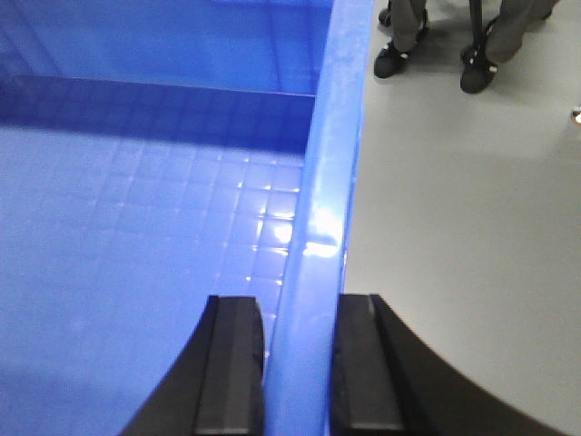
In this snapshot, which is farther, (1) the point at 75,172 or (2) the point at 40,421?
(1) the point at 75,172

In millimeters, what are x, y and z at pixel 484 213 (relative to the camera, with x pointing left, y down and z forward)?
(-550, 29, 1279)

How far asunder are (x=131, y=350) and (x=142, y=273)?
4.5 centimetres

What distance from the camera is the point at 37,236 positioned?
0.32 metres

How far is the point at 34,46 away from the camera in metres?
0.39

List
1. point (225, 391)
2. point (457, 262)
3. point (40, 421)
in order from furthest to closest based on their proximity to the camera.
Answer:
point (457, 262) → point (40, 421) → point (225, 391)

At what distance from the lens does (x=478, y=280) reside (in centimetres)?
106.7

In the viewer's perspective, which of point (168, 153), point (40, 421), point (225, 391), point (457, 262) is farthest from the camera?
point (457, 262)

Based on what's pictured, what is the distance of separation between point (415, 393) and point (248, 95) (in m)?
0.32

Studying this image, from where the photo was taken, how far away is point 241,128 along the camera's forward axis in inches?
13.00

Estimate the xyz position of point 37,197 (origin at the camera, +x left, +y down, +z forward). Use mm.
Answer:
(191, -5, 342)

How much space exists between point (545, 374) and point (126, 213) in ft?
3.37

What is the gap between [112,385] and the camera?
0.25m

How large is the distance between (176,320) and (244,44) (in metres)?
0.20

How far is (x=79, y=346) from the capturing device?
27.8 centimetres

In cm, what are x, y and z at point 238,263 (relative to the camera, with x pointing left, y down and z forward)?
(3.5, 4.0, 29.8)

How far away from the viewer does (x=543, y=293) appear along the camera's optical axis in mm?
1052

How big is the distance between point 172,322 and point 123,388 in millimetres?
44

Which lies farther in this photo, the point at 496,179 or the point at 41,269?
the point at 496,179

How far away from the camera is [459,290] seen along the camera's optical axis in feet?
3.52

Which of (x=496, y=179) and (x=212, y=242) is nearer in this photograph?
(x=212, y=242)

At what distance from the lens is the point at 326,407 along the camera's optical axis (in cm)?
11.4

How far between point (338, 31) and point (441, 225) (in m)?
1.07
